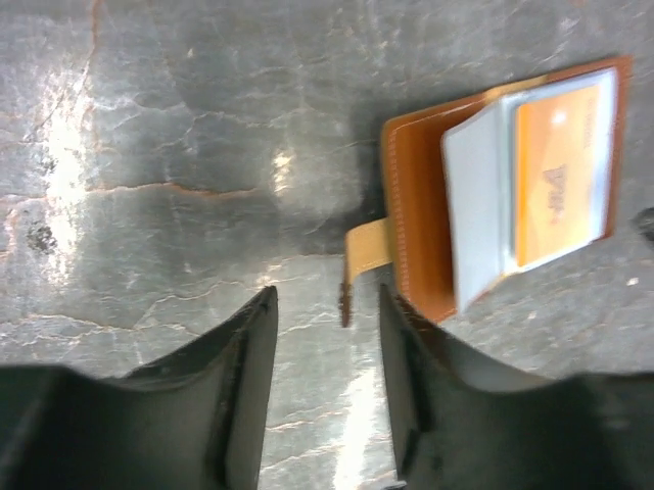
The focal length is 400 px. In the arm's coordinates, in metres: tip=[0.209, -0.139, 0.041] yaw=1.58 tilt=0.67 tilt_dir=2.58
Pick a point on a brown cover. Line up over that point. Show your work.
Brown cover: pixel (412, 157)
Spot straight below the gripper: (299, 269)
Error right in the picture: about 0.043 m
Error up in the picture: about 0.049 m
Picture right, in the arm's axes = (cos(yaw), sin(yaw)) = (cos(1.58), sin(1.58)) = (-0.009, 1.000)
Picture up, in the arm's axes = (-sin(yaw), cos(yaw)) = (-1.000, -0.009)
Move = error right * picture right + error up * picture up = 0.043 * (-0.009, 1.000) + 0.049 * (-1.000, -0.009) = (-0.049, 0.043) m
Goal = tip + move = (0.209, -0.139) + (-0.049, 0.043) = (0.160, -0.096) m
Length of the move = sqrt((-0.049)^2 + 0.043^2) = 0.065 m
Lined up already (within 0.02 m)? 0.065 >= 0.02, so no
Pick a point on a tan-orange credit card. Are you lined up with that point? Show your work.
Tan-orange credit card: pixel (555, 127)
Spot straight below the gripper: (299, 269)
Error right in the picture: about 0.128 m
Error up in the picture: about 0.060 m
Picture right, in the arm's axes = (cos(yaw), sin(yaw)) = (cos(1.58), sin(1.58)) = (-0.009, 1.000)
Picture up, in the arm's axes = (-sin(yaw), cos(yaw)) = (-1.000, -0.009)
Move = error right * picture right + error up * picture up = 0.128 * (-0.009, 1.000) + 0.060 * (-1.000, -0.009) = (-0.061, 0.127) m
Goal = tip + move = (0.209, -0.139) + (-0.061, 0.127) = (0.148, -0.012) m
Length of the move = sqrt((-0.061)^2 + 0.127^2) = 0.141 m
Lined up (within 0.02 m)? 0.141 >= 0.02, so no
